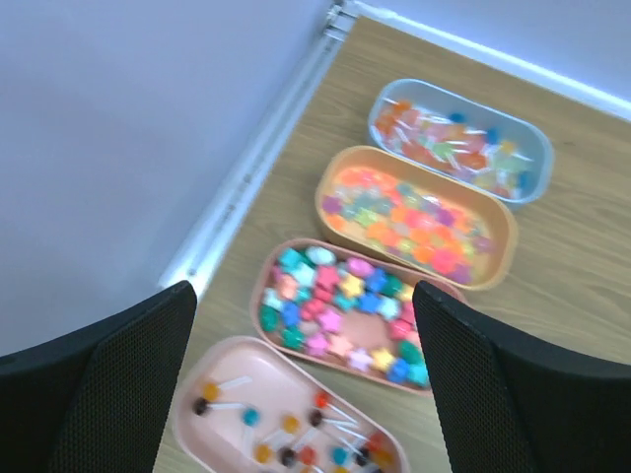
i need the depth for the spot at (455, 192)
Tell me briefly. 39.2 cm, roughly.
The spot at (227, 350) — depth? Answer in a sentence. It's 34.6 cm away.
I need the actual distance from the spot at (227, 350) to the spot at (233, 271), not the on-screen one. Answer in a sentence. That's roughly 7.8 cm.
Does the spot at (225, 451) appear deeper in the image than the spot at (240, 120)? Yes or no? No
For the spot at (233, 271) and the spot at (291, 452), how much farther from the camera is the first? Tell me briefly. Close to 5.9 cm.
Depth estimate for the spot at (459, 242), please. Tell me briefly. Close to 39.4 cm.
